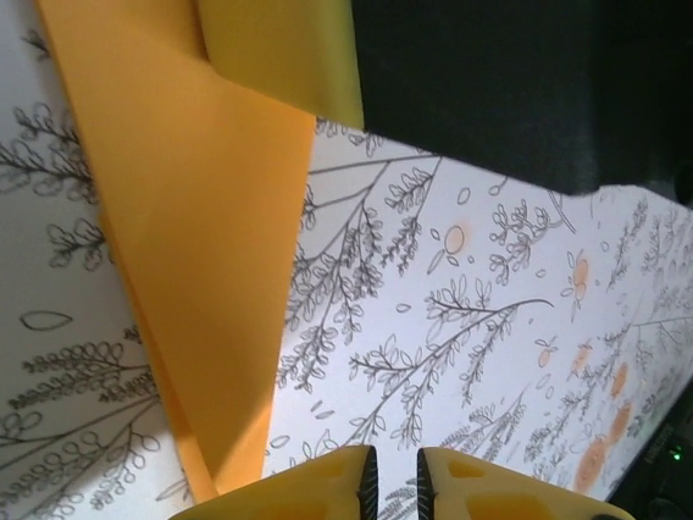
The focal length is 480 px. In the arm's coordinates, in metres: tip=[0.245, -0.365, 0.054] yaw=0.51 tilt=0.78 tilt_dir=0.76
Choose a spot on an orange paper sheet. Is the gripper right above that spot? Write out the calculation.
Orange paper sheet: pixel (198, 159)
Where the gripper would land: (292, 400)
Error right in the picture ≈ -0.018 m
Error up in the picture ≈ 0.059 m
Picture right, in the arm's axes = (cos(yaw), sin(yaw)) = (cos(0.51), sin(0.51)) = (0.873, 0.488)
Picture up, in the arm's axes = (-sin(yaw), cos(yaw)) = (-0.488, 0.873)
Move = error right × picture right + error up × picture up = -0.018 × (0.873, 0.488) + 0.059 × (-0.488, 0.873) = (-0.045, 0.043) m
Goal = tip + move = (0.245, -0.365) + (-0.045, 0.043) = (0.200, -0.322) m
Distance to move = √((-0.045)² + 0.043²) = 0.062 m
Lined up (within 0.02 m)? 0.062 ≥ 0.02, so no
